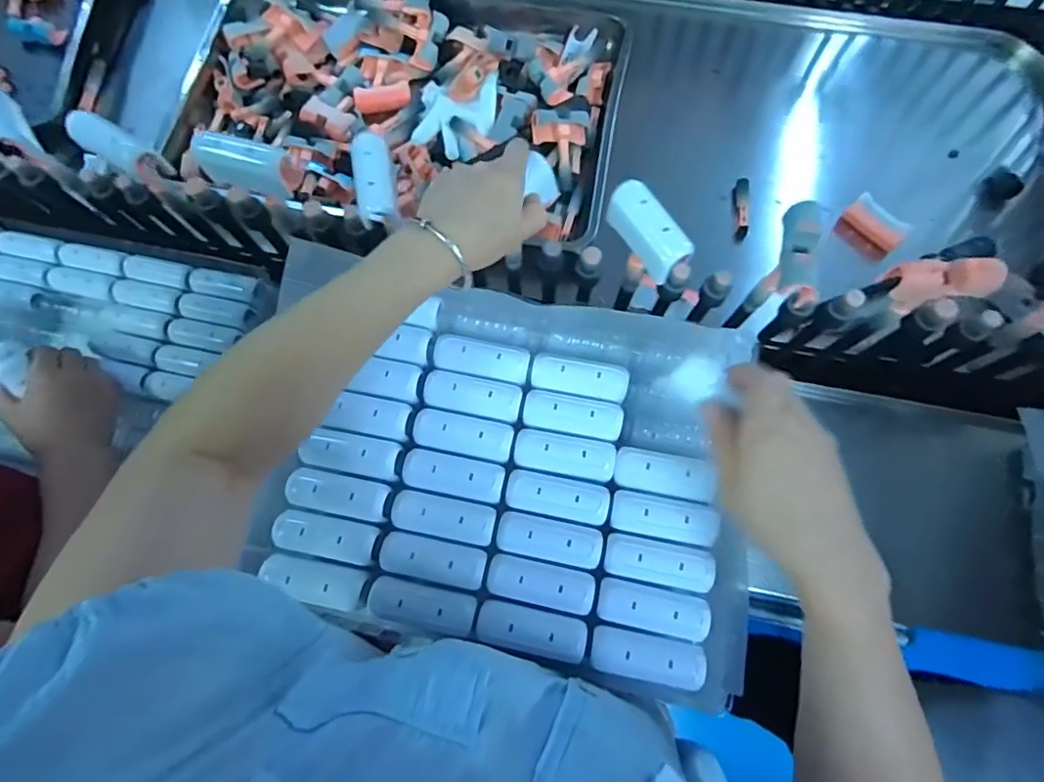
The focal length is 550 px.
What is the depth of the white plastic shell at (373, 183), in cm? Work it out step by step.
Endpoints: (369, 131), (379, 223)
Physical size ~ 7.4 cm
Size in pixels = sqrt((379 - 369)**2 + (223 - 131)**2) = 93 px
Depth = focal length * physical size / size in pixels = 550 * 7.4 / 93 = 43.8 cm
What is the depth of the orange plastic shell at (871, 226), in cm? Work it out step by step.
Endpoints: (844, 208), (896, 249)
Physical size ~ 8.2 cm
Size in pixels = sqrt((896 - 844)**2 + (249 - 208)**2) = 66 px
Depth = focal length * physical size / size in pixels = 550 * 8.2 / 66 = 68.3 cm
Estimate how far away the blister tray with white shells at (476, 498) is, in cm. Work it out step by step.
Endpoints: (261, 563), (747, 566)
Physical size ~ 37.3 cm
Size in pixels = sqrt((747 - 261)**2 + (566 - 563)**2) = 486 px
Depth = focal length * physical size / size in pixels = 550 * 37.3 / 486 = 42.2 cm
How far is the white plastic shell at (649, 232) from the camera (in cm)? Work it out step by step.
Endpoints: (615, 188), (675, 265)
Physical size ~ 7.6 cm
Size in pixels = sqrt((675 - 615)**2 + (265 - 188)**2) = 98 px
Depth = focal length * physical size / size in pixels = 550 * 7.6 / 98 = 42.7 cm
